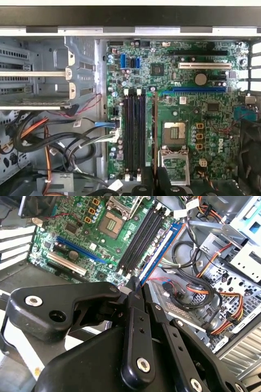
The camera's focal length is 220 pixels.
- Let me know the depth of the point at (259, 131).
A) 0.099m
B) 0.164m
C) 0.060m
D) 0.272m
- D) 0.272m
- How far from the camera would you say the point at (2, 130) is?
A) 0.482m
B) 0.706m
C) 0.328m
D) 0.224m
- C) 0.328m
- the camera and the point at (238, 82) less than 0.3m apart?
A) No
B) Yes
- A) No
